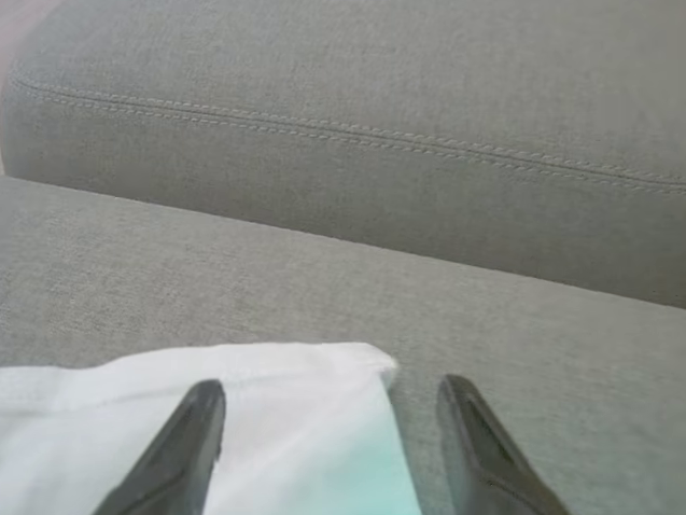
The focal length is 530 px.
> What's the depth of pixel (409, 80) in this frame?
The depth is 34 cm.
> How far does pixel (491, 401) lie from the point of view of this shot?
Estimated at 15 cm.
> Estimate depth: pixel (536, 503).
Looks like 7 cm.
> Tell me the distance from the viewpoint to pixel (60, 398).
It's about 14 cm away.
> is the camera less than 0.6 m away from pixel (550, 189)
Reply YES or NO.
YES
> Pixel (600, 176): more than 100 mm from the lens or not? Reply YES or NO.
YES
